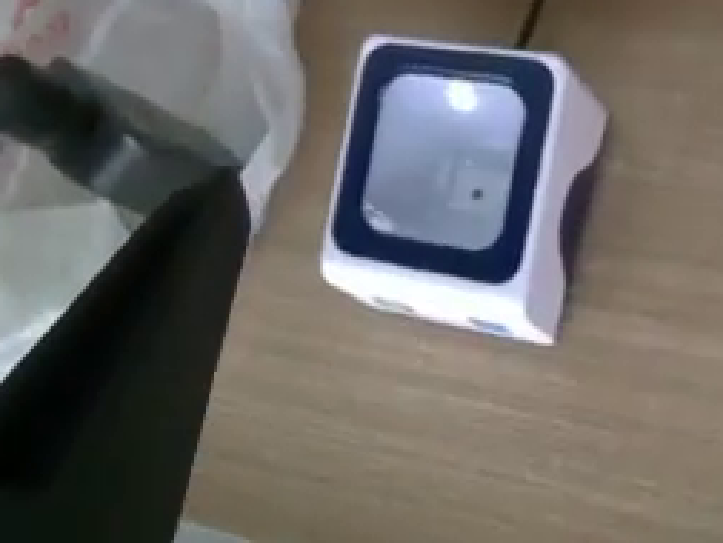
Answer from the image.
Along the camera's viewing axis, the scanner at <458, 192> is 36.3 cm out.
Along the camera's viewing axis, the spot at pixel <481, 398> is 40.6 cm out.
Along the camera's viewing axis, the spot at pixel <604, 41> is 40.9 cm out.
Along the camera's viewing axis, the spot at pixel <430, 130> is 37.0 cm out.
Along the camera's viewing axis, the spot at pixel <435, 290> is 36.5 cm out.
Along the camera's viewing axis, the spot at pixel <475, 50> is 36.1 cm out.
